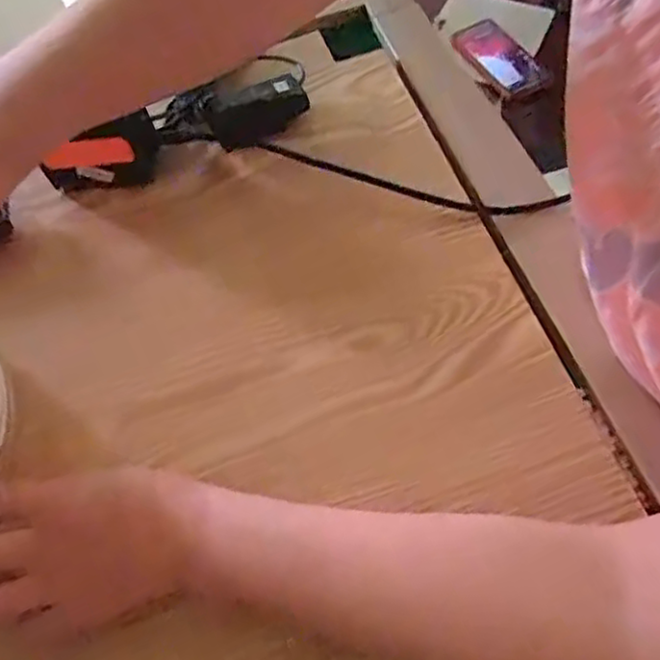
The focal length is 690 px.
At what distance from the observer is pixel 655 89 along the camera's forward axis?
30.4 centimetres

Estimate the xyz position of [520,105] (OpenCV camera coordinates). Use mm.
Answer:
(283, -333, 1019)

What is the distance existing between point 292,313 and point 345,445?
3.74 inches

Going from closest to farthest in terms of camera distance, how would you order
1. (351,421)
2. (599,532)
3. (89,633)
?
1. (599,532)
2. (89,633)
3. (351,421)

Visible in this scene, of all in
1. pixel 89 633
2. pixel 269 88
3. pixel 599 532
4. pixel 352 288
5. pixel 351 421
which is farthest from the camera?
pixel 269 88

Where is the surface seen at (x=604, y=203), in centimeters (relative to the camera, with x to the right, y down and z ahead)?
(14.3, -6.6, 35.8)

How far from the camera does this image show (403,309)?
17.27 inches

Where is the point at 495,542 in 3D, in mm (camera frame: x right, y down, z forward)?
(76, 98, 317)

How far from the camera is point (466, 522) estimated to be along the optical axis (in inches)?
12.81

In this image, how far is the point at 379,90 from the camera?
53.8cm

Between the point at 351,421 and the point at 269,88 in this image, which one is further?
the point at 269,88

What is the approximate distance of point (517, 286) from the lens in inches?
17.37

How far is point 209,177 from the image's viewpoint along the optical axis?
1.683ft

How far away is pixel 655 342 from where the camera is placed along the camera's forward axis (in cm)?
35.1

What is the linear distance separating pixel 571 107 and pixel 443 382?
16.7 cm

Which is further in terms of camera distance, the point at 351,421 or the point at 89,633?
the point at 351,421

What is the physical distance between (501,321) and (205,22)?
0.792ft

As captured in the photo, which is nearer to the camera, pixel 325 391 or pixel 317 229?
pixel 325 391

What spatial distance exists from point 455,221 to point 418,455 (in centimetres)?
16.8

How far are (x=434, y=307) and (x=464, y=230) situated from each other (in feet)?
0.208

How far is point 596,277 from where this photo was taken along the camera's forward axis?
380 mm

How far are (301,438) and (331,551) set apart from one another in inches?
3.09

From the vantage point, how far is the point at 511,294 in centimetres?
43.9
